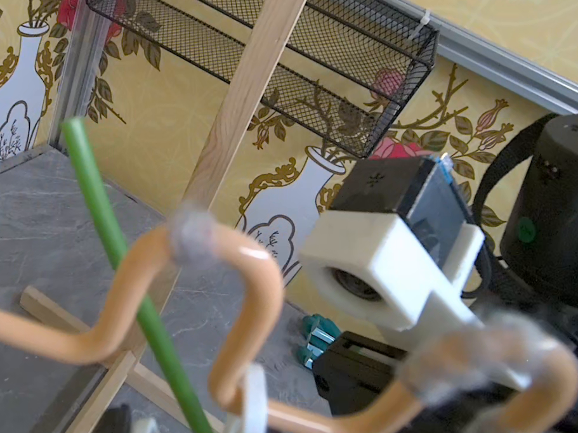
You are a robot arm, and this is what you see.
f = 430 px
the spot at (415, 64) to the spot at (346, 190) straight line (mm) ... 475
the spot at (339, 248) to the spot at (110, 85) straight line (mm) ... 671
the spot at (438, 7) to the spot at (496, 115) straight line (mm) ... 147
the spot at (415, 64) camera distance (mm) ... 570
